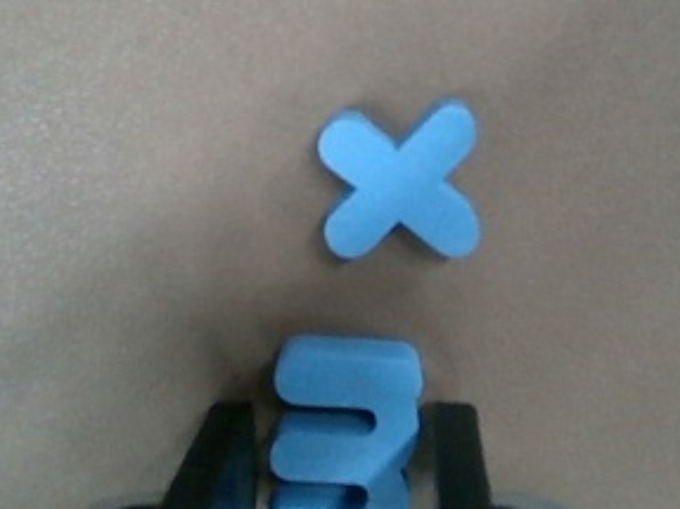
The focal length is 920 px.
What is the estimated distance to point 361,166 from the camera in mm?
139

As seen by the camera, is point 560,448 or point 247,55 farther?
point 560,448

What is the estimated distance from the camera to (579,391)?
0.160 meters

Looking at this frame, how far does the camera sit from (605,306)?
0.508 feet

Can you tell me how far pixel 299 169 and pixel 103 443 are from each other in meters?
0.058

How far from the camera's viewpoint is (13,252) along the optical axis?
0.152 metres

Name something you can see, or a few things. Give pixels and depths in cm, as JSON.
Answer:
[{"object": "blue letter", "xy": [340, 446], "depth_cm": 15.3}]

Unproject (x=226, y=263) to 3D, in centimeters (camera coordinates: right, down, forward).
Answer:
(-1.8, 0.1, 15.2)

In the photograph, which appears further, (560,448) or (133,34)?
(560,448)

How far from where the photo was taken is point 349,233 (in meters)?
0.142

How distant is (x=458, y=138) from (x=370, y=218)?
0.060ft

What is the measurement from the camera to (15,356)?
0.516 ft

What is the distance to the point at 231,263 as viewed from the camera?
0.152 m

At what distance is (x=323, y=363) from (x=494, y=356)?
30 mm

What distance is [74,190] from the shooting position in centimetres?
14.9

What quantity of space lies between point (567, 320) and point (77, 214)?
8.2 cm

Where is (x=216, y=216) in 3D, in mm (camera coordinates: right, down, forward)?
(-20, -6, 150)
